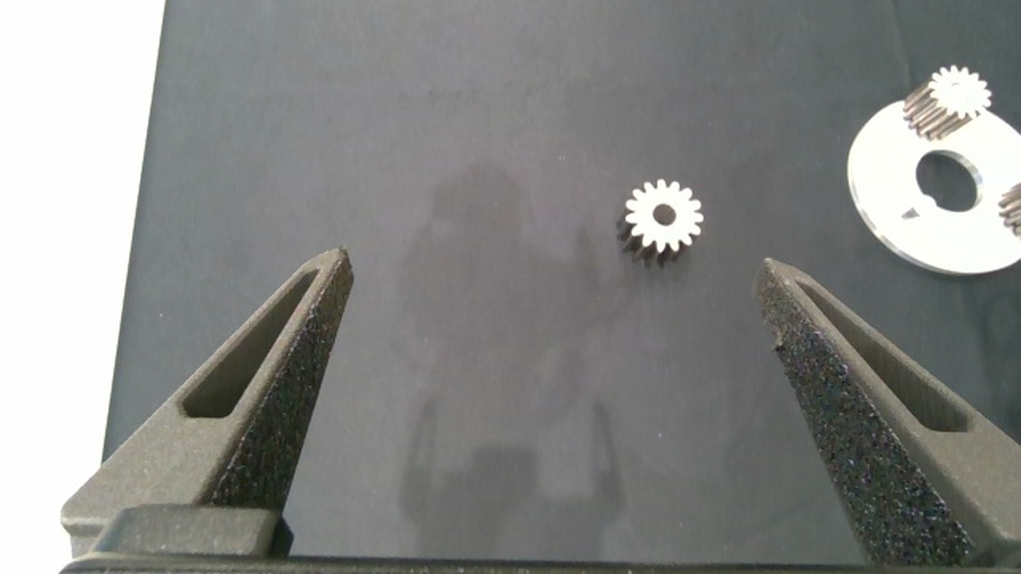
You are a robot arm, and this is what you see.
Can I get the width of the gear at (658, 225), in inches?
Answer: 2.2 inches
